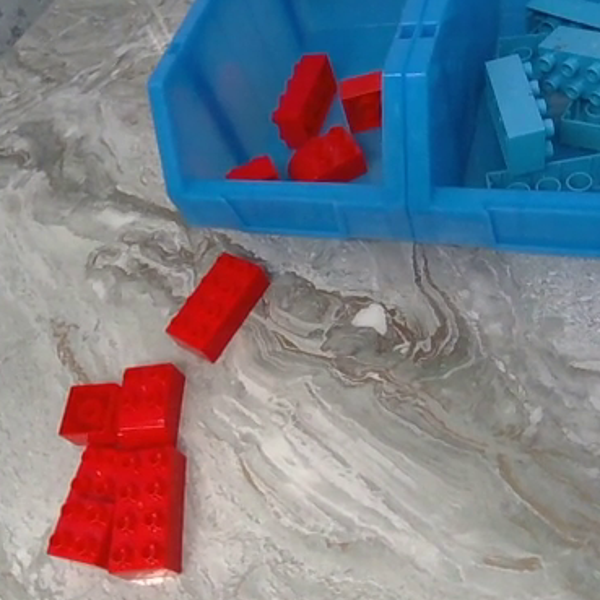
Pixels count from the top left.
How far ahead, along the approach direction, is the light blue legos @ 568,90 from the gripper fingers? Reply in plain English.
Counting only the direction the gripper points, the light blue legos @ 568,90 is ahead of the jaw tips by 31.3 centimetres.
Could you tell me the side and height adjustment to line the gripper up with the light blue legos @ 568,90? Reply in plain English.
Getting the TCP in line with the light blue legos @ 568,90 takes 15.9 centimetres to the right and 3.1 centimetres up.
